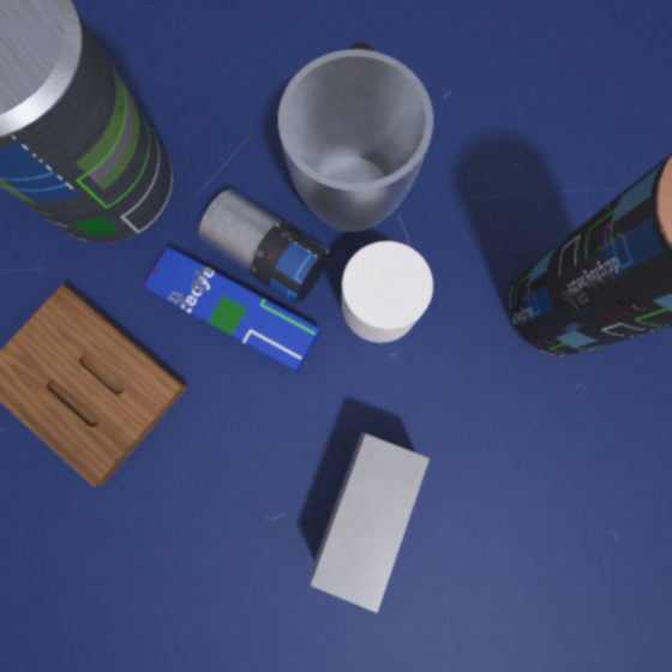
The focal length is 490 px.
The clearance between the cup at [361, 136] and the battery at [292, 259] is 0.01 m.
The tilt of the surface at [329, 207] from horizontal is 87°.
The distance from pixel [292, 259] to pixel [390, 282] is 0.05 m.
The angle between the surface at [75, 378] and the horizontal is 0°.
